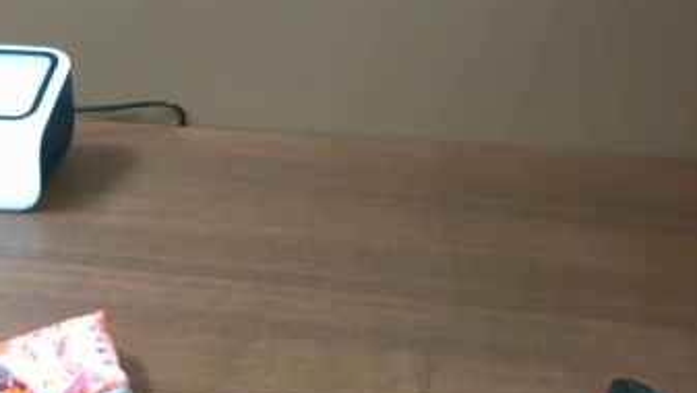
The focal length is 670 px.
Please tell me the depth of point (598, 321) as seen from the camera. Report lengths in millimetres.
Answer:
Approximately 423 mm.
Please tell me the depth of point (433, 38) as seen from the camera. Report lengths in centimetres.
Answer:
It's about 59.2 cm away.
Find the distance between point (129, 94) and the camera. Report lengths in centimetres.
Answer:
It's 60.6 cm away.
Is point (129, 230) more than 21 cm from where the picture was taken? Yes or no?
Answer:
yes
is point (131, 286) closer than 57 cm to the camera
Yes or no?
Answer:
yes
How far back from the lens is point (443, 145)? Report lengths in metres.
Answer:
Point (443, 145) sits about 0.632 m away.
